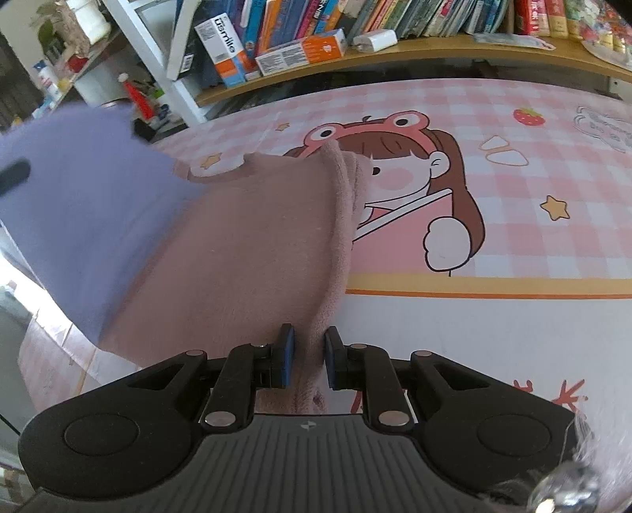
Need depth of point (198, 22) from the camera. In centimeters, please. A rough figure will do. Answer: 36
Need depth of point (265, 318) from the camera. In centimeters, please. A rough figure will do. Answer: 17
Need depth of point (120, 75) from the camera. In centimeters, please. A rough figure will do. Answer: 46
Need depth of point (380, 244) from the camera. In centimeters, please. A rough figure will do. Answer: 20
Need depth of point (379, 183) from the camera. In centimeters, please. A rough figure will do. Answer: 23
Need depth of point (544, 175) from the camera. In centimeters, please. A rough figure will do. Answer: 17
